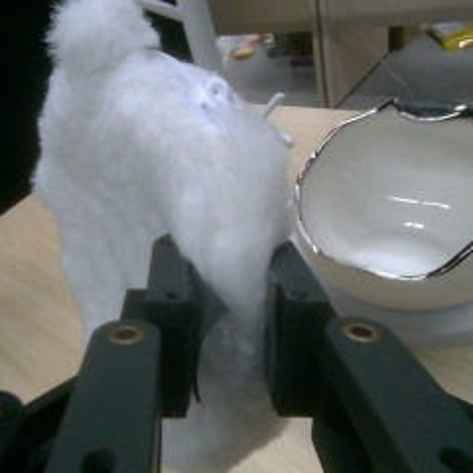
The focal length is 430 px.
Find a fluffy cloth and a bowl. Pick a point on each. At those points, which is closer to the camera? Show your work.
Fluffy cloth: at (162, 162), depth: about 8.5 cm
Bowl: at (371, 233), depth: about 25.5 cm
Comparison: 8.5 < 25.5
Closer to the camera: fluffy cloth
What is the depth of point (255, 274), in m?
0.083
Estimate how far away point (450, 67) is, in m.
1.816
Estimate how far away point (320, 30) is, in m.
1.622
